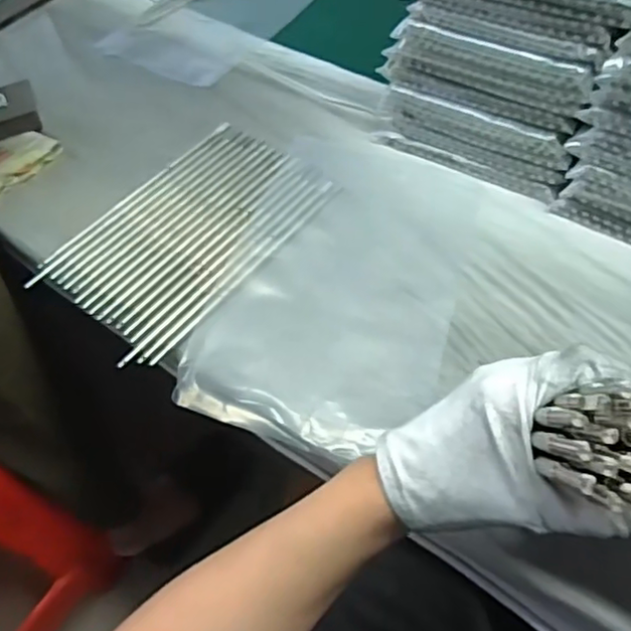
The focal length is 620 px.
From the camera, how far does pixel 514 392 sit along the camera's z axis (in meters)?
0.29

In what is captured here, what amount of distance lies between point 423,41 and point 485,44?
57 millimetres

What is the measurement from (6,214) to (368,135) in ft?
1.28

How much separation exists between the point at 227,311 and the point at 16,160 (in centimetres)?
32.0

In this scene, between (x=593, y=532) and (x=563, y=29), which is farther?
(x=563, y=29)

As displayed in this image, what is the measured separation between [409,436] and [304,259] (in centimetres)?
26.5

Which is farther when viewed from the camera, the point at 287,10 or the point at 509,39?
the point at 287,10

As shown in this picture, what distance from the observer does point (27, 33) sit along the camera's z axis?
2.604 ft

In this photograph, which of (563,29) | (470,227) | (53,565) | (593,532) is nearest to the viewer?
(593,532)

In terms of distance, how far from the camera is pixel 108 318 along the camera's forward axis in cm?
51.8

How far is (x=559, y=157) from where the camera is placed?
57.9 cm

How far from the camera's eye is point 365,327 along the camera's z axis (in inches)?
20.66

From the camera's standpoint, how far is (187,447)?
1.16 m

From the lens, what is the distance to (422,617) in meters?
0.47

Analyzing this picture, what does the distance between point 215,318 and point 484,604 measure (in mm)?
279

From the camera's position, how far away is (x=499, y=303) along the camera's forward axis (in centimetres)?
54.0

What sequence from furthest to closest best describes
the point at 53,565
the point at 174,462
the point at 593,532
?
the point at 174,462, the point at 53,565, the point at 593,532

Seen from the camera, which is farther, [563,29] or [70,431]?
[70,431]

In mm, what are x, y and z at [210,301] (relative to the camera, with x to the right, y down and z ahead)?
(-90, -12, 523)

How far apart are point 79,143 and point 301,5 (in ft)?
1.27

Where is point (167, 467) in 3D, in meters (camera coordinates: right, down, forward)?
(-0.272, 0.274, 1.142)

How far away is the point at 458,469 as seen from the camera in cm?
30.4

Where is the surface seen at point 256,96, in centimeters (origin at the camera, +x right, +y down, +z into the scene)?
(-7.1, -26.2, 71.4)
